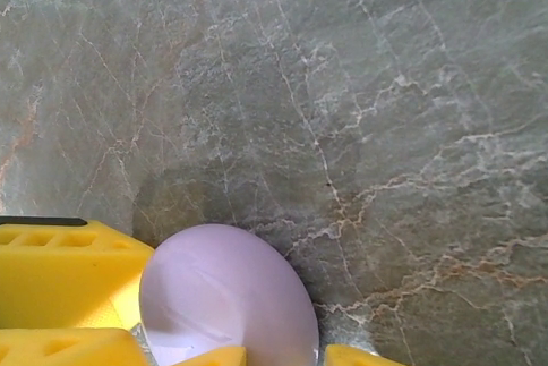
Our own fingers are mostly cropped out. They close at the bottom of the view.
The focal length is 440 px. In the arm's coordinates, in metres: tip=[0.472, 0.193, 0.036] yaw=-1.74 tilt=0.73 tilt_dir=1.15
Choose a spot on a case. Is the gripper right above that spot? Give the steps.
Case: at (219, 304)
Going straight down, the gripper lands at: (288, 364)
Offset right in the picture ≈ -0.014 m
Offset up in the picture ≈ 0.012 m
Picture right, in the arm's axes = (cos(yaw), sin(yaw)) = (cos(-1.74), sin(-1.74)) = (-0.168, -0.986)
Picture up, in the arm's axes = (-sin(yaw), cos(yaw)) = (0.986, -0.168)
Move = offset right × picture right + offset up × picture up = -0.014 × (-0.168, -0.986) + 0.012 × (0.986, -0.168) = (0.014, 0.012) m
New position = tip + move = (0.472, 0.193) + (0.014, 0.012) = (0.486, 0.205) m
Distance to move = √(0.014² + 0.012²) = 0.018 m
Lined up (within 0.02 m)? 0.018 < 0.02, so yes
